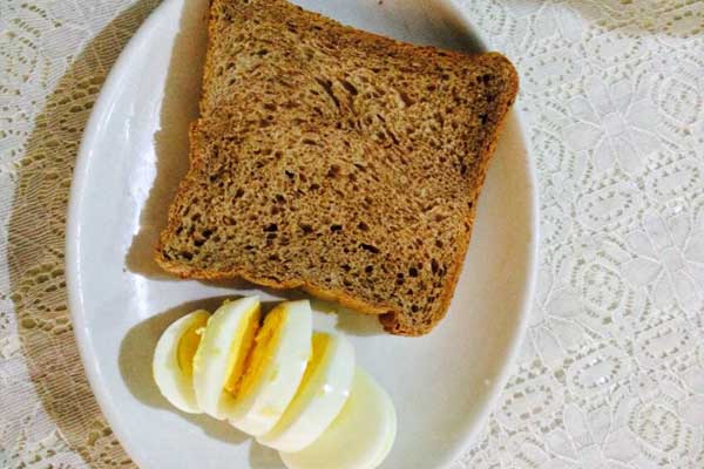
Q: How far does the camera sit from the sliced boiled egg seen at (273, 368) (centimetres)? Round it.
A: 31 cm
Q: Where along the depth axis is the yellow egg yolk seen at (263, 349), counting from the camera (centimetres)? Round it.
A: 32 cm
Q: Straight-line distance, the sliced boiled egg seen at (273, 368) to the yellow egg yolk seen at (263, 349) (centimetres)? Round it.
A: 1 cm
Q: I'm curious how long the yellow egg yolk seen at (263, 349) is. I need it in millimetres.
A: 30 mm
